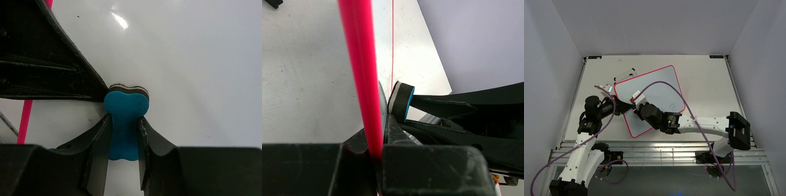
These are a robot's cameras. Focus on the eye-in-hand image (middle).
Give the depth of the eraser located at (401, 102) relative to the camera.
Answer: 15.2 centimetres
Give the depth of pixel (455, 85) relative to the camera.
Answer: 83.4 centimetres
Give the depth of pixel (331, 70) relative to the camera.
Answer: 34.9 centimetres
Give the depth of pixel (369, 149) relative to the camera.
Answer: 7.0 centimetres
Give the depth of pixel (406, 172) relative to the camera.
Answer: 3.1 centimetres
